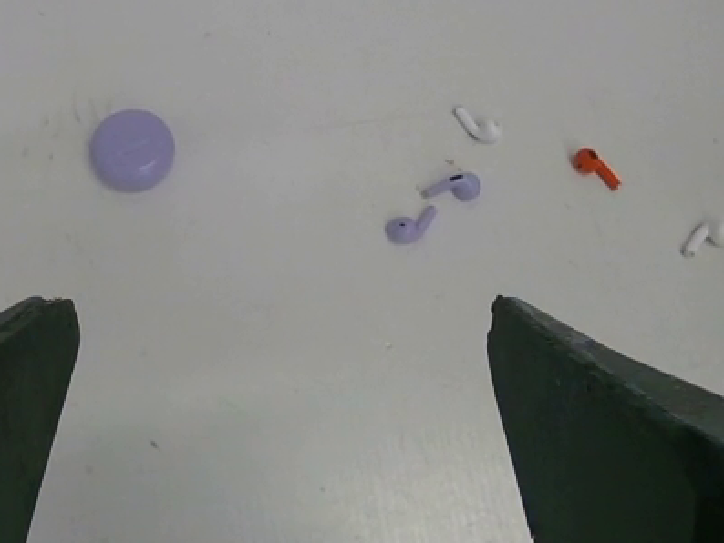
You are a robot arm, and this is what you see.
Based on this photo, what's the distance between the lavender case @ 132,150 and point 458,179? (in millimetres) about 190 millimetres
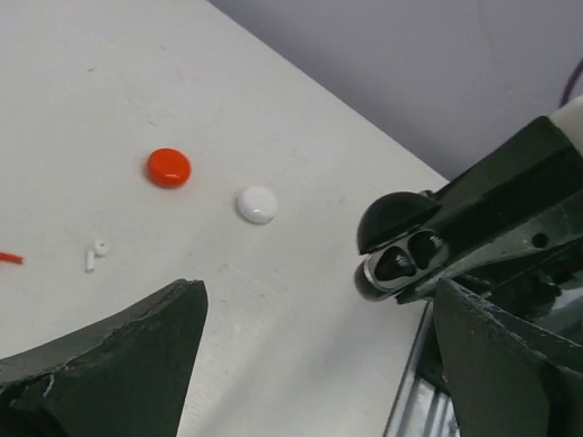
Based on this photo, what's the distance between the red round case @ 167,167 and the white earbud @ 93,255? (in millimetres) about 128 millimetres
